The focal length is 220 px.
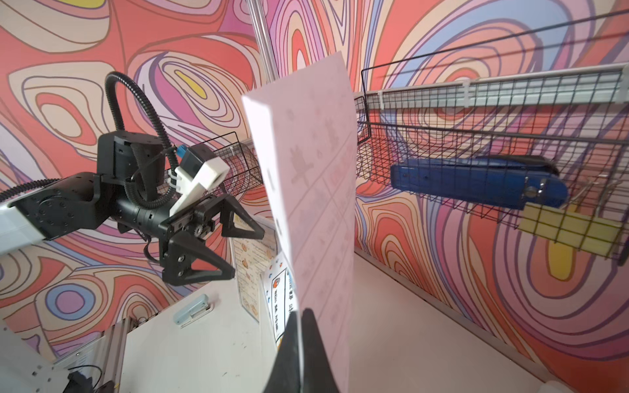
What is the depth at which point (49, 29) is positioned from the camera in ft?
1.654

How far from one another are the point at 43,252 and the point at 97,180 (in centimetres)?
55.9

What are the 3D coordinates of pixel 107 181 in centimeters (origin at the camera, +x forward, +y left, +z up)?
(28.6, 25.5, 1.8)

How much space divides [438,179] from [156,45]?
76.3cm

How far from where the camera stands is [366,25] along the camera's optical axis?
1.506 ft

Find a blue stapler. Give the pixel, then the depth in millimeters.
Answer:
(476, 183), 239 millimeters

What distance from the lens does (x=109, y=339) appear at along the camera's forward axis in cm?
67.3

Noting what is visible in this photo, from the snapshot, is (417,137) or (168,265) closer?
(168,265)

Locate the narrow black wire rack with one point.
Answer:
(441, 111)

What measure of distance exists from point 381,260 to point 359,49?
0.559 m

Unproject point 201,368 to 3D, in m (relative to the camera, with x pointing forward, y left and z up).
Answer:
(0.535, 0.249, -0.391)

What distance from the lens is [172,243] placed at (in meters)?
0.257

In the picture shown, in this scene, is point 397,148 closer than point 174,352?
Yes

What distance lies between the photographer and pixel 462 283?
50.1cm

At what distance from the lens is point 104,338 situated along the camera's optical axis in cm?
68.0

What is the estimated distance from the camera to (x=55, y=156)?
559 mm

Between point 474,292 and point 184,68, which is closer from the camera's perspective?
point 474,292

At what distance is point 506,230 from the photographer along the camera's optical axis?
0.390m

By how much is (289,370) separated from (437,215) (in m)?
0.528
